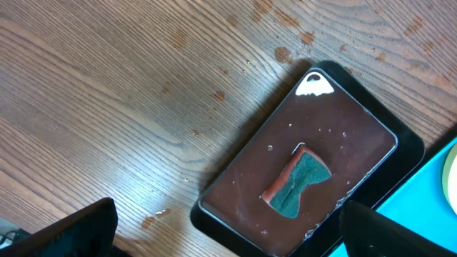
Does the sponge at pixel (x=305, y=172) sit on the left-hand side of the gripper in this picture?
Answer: No
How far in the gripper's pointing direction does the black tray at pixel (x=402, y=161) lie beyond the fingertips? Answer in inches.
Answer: Close to 7.3 in.
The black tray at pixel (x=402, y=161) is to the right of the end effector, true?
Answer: Yes
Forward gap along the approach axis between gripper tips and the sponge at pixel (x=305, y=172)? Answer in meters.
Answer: Around 0.179 m forward.
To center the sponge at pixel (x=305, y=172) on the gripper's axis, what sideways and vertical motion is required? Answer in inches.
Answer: The alignment correction needed for the sponge at pixel (x=305, y=172) in the tool frame is 4.0 in right and 4.5 in down.
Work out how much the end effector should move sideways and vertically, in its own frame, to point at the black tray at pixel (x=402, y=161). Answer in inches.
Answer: It's 9.0 in right and 4.0 in down in the gripper's frame.
